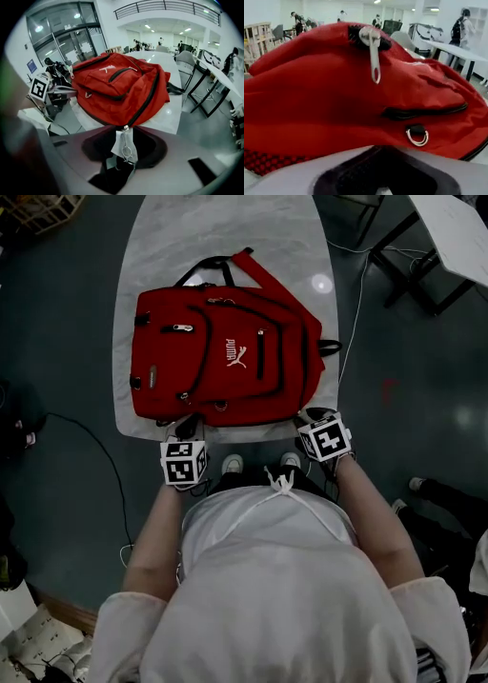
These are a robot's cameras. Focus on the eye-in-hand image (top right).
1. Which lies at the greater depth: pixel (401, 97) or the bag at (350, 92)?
Pixel (401, 97), it's more distant.
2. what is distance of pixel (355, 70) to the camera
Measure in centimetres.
About 8.4 centimetres.
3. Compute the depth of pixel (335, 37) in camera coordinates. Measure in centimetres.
Its depth is about 7.2 centimetres.
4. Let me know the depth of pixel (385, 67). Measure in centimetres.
Pixel (385, 67) sits about 10.1 centimetres away.
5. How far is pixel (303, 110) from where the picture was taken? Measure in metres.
Its depth is about 0.087 metres.
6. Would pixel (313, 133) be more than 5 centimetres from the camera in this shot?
Yes
